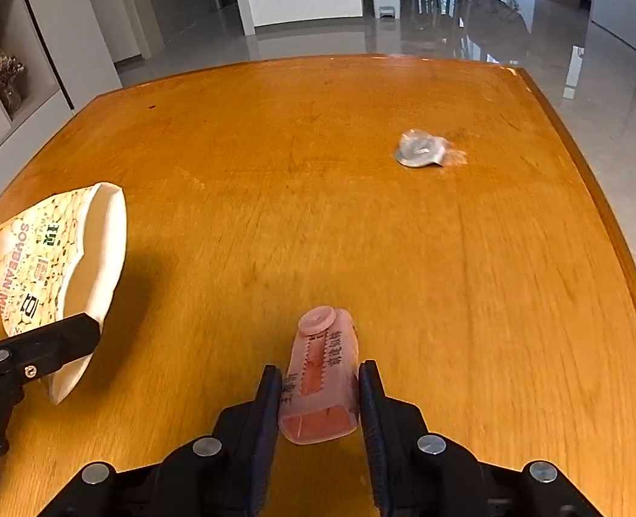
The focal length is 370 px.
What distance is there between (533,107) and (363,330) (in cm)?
36.8

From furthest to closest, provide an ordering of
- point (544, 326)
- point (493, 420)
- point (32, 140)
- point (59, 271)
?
point (32, 140) → point (544, 326) → point (493, 420) → point (59, 271)

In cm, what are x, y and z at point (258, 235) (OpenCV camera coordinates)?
(-4.3, -1.7, 27.2)

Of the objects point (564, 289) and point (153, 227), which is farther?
point (153, 227)

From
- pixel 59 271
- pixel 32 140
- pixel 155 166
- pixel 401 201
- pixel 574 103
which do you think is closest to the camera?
pixel 59 271

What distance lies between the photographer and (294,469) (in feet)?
0.538

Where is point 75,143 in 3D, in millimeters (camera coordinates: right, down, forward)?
(-363, -180, 458)

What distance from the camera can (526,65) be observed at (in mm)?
1609

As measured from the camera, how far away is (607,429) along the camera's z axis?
0.485ft

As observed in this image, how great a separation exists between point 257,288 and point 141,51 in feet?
9.735

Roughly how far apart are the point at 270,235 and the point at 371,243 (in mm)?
73

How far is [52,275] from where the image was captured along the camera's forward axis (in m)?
0.134

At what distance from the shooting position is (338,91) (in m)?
0.421

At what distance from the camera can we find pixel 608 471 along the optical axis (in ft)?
0.433

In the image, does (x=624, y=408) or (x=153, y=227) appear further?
(x=153, y=227)

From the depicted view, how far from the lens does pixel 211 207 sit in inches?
11.87

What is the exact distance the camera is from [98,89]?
4.485 feet

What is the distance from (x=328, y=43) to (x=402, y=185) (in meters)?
2.031

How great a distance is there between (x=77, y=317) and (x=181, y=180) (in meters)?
0.237

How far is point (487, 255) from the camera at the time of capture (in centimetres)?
23.7

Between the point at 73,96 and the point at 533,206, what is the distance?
1.676 meters

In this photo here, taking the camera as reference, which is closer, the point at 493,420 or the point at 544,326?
the point at 493,420

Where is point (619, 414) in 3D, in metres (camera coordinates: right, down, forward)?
(0.177, 0.087, 0.151)
